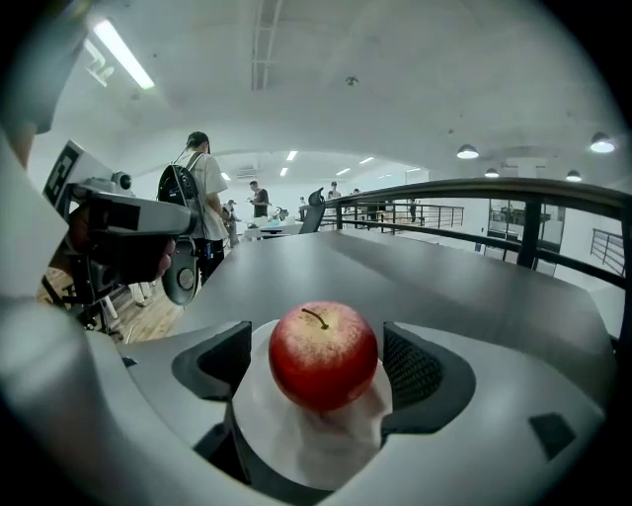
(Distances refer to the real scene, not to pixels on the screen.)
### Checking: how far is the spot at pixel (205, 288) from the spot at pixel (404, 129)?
about 462.6 centimeters

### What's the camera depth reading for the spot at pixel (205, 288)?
about 31.0 centimeters

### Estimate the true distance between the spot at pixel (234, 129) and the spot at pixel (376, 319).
about 332.4 centimeters

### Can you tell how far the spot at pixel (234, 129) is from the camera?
about 206.4 centimeters

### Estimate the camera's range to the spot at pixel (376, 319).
about 19.7 centimeters

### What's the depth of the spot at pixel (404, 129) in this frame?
about 275.1 centimeters

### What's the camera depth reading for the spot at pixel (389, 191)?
about 80.8 centimeters

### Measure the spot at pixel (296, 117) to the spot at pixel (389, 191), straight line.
about 276.9 centimeters

